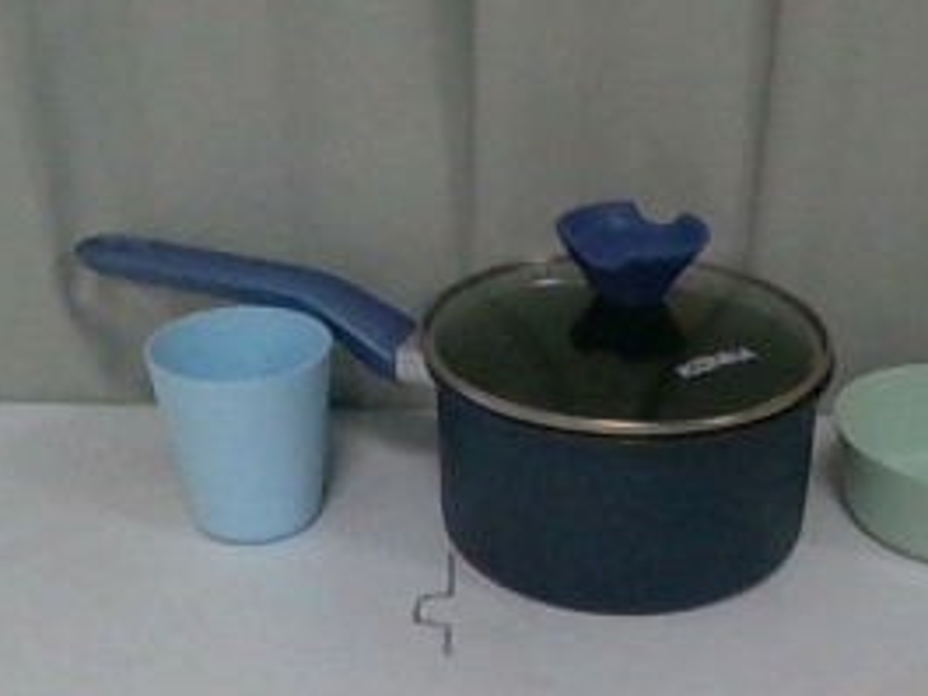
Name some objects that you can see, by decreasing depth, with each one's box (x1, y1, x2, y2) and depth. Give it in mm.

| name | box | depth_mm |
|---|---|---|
| light blue cup | [144, 308, 333, 542] | 551 |
| dark blue saucepan | [77, 203, 833, 612] | 509 |

